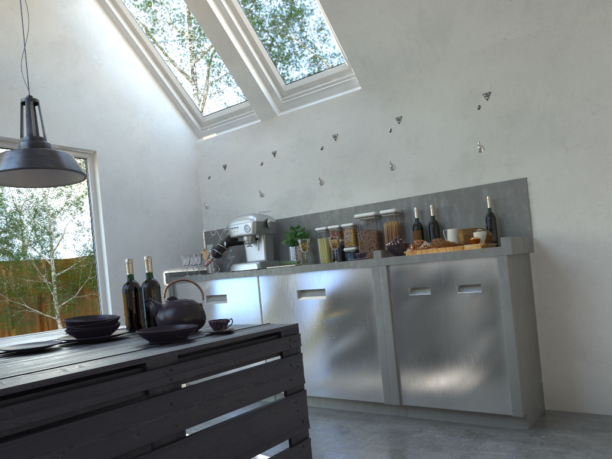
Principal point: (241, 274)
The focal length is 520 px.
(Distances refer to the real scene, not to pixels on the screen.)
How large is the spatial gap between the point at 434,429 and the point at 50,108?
11.4 feet

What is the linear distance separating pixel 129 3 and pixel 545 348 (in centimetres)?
410

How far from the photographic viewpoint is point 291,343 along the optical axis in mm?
2113

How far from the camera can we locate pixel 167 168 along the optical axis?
4836mm

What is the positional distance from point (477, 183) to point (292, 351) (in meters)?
2.15

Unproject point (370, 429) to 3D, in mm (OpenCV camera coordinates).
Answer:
(785, 959, 3227)

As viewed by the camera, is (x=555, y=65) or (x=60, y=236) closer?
(x=555, y=65)

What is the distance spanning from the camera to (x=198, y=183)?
514cm

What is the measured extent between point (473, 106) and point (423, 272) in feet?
4.00

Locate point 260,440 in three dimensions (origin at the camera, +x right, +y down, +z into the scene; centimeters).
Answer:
(7, 61, 192)

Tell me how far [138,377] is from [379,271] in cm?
223

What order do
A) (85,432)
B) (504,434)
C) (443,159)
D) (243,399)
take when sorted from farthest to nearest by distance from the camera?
(443,159) → (504,434) → (243,399) → (85,432)

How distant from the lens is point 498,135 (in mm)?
3400

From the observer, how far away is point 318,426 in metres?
3.38

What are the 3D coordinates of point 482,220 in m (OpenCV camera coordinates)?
(1.61, -0.36, 3.49)

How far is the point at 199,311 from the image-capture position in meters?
2.14

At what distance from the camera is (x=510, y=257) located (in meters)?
2.94

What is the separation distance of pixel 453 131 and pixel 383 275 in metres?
1.15

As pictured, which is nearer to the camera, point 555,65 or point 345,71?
point 555,65

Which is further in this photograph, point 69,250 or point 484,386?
point 69,250

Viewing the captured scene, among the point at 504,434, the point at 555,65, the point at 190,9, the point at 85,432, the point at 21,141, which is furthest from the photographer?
the point at 190,9

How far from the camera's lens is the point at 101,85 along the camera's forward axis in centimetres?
434

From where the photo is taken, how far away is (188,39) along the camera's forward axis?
175 inches
